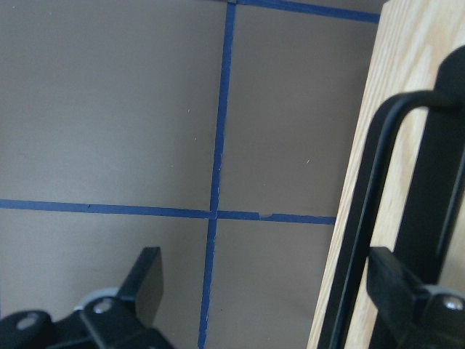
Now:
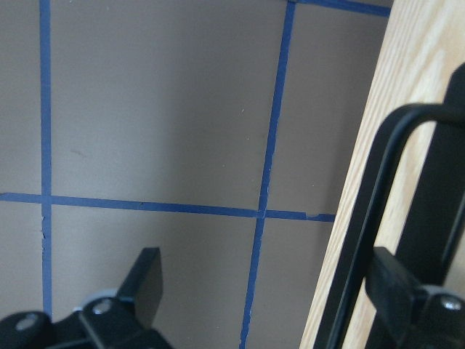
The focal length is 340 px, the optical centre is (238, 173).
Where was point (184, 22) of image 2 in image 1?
[126, 24]
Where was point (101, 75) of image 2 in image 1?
[45, 77]
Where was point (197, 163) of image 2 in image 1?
[144, 163]
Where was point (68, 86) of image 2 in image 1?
[12, 89]
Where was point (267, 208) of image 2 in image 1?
[218, 208]
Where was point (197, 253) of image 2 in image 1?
hidden
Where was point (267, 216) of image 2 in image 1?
[219, 217]
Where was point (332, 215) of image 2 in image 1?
[287, 215]
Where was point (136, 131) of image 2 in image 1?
[81, 133]
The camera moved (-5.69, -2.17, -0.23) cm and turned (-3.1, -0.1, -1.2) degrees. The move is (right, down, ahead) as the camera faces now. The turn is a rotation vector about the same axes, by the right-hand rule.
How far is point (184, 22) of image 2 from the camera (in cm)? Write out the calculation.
Match in image 1: (126, 24)
Lens distortion: small
Without the rotation = (126, 24) rotated by (3.1, 0.1, 1.2) degrees = (127, -1)
Parallax in x = 127 - 184 = -57 px
Pixels from centre = 127 - 238 = -111 px
Depth = (focal length * move right - pixels from centre * move ahead) / parallax = (340 * (-5.69) - (-111) * (-0.23)) / (-57) = (-1934.6 - 25.53) / (-57) = -1960.13 / (-57) = 34.4 cm
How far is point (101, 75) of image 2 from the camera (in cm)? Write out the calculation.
Match in image 1: (45, 77)
Lens distortion: small
Without the rotation = (45, 77) rotated by (3.1, 0.1, 1.2) degrees = (45, 53)
Parallax in x = 45 - 101 = -56 px
Pixels from centre = 45 - 238 = -193 px
Depth = (focal length * move right - pixels from centre * move ahead) / parallax = (340 * (-5.69) - (-193) * (-0.23)) / (-56) = (-1934.6 - 44.39) / (-56) = -1978.99 / (-56) = 35.3 cm
